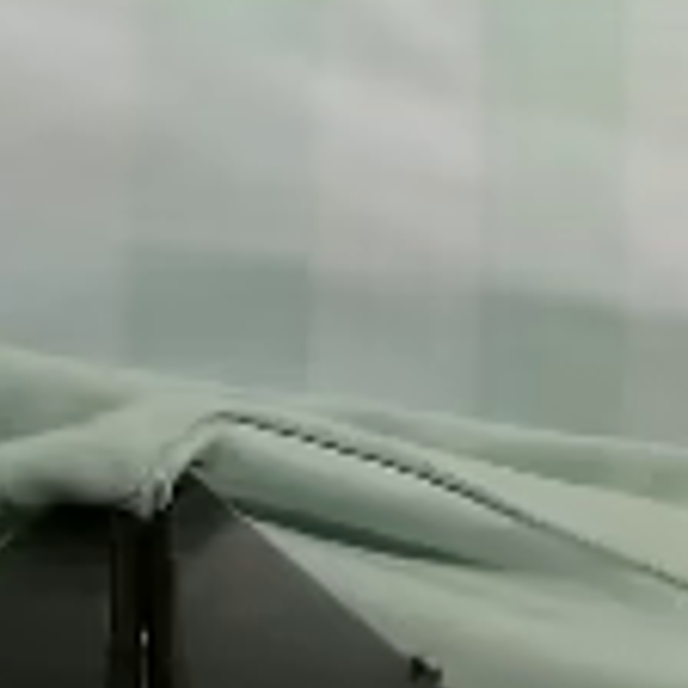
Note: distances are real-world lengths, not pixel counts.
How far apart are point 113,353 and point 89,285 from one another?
1.2cm

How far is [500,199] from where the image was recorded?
0.301 m

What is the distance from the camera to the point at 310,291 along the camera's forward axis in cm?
27.5

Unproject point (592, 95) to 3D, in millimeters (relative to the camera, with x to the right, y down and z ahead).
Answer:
(52, -52, 316)

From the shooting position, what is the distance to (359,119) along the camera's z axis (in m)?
0.285

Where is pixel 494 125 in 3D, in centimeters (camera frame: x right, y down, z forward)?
(3.0, -4.4, 30.2)

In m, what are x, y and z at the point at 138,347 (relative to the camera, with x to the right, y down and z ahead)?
(-0.035, 0.001, 0.253)

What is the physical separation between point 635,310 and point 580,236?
0.020 m

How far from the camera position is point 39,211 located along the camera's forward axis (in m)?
0.247

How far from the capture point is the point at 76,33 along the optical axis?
253 millimetres

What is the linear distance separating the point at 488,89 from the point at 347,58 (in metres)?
0.034

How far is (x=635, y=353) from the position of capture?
316 mm

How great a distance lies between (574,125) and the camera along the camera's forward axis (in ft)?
1.027

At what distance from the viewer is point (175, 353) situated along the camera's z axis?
0.257m

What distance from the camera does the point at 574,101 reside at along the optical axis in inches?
12.34

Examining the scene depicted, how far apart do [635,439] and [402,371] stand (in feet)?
0.188

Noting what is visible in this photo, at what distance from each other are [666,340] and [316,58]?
99mm
